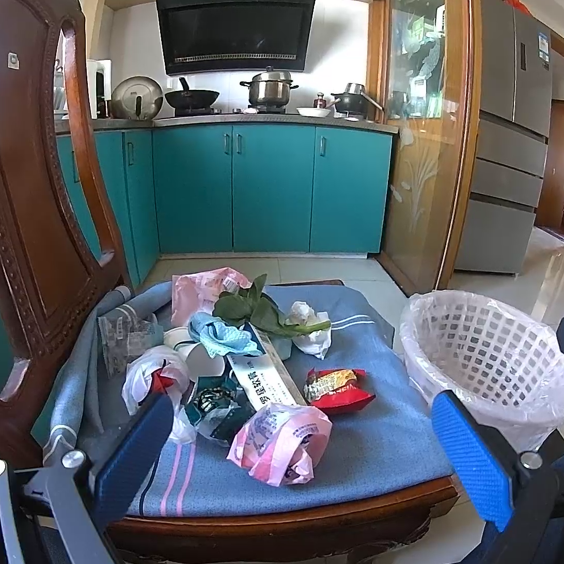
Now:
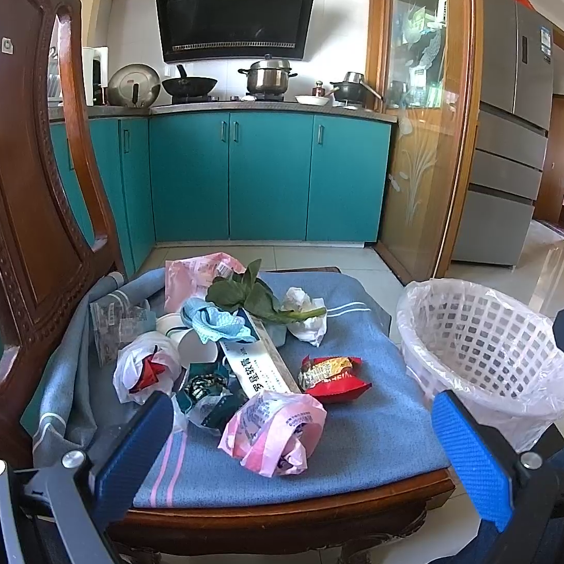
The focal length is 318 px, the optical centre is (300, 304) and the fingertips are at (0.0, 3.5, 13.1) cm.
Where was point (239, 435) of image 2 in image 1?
[247, 446]
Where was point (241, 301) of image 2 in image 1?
[248, 316]
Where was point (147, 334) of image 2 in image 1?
[156, 348]
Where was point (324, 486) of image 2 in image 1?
[330, 494]
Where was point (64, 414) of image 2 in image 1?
[75, 426]
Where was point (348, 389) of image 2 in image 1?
[353, 400]
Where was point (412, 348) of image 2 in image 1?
[415, 360]
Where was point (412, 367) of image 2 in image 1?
[415, 379]
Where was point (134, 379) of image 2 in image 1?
[143, 392]
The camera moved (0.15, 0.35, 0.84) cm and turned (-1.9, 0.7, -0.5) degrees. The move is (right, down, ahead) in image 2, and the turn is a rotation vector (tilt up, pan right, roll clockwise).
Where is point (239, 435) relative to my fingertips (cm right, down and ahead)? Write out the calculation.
In image 1: (247, 446)
Lens distortion: too large to triangulate
Depth ≈ 22.4 cm
Right of the camera ≈ -4.7 cm
Down from the camera ≈ 9.9 cm
Offset = (right, down, depth) - fingertips = (-4.7, 9.9, 22.4) - (0.0, 3.5, 13.1) = (-4.7, 6.4, 9.3) cm
Between the fingers? no
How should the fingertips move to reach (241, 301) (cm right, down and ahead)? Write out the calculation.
In image 1: (248, 316)
Lens distortion: small
With the camera's turn undone = (248, 316) rotated by (1.9, -0.7, 0.5) degrees = (244, 305)
Parallax in y = 305 - 301 = 4 px, too small to triangulate
Depth ≈ 35.1 cm
Right of the camera = (x - centre x) × depth / focal length = (241 - 300) × 35.1 / 318 = -6.5 cm
Down from the camera = (y - centre y) × depth / focal length = (301 - 304) × 35.1 / 318 = -0.3 cm
Offset = (right, down, depth) - fingertips = (-6.5, -0.3, 35.1) - (0.0, 3.5, 13.1) = (-6.5, -3.8, 22.0) cm
Between the fingers? no
